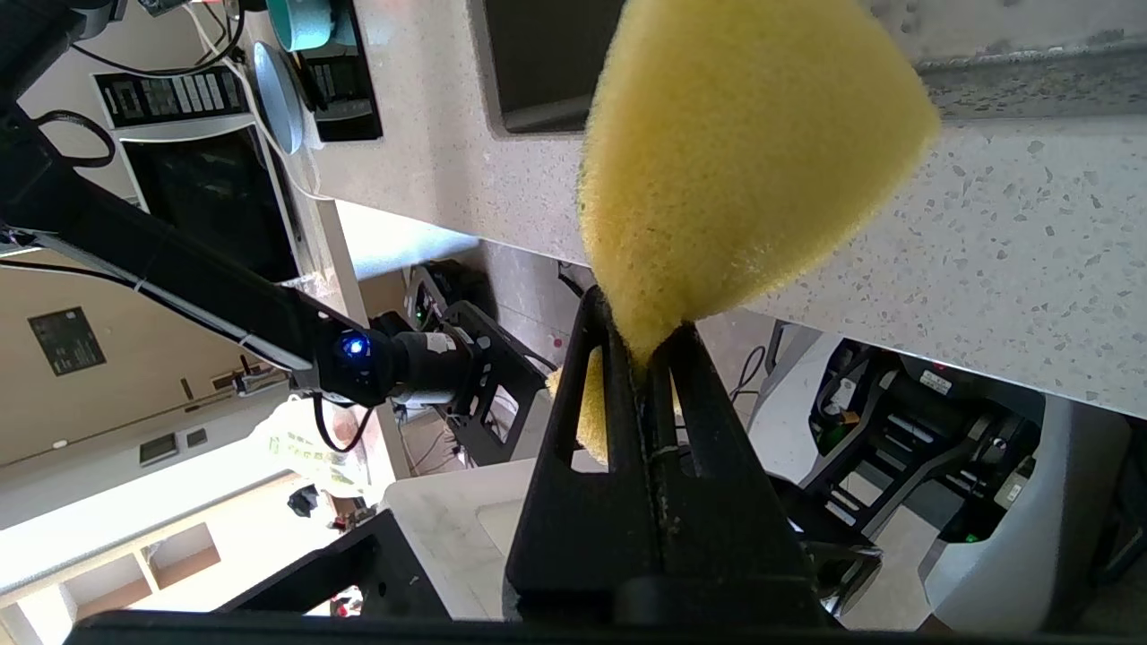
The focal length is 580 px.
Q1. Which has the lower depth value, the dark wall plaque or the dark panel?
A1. Closer: the dark panel

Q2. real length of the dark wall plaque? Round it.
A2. That's around 1 ft.

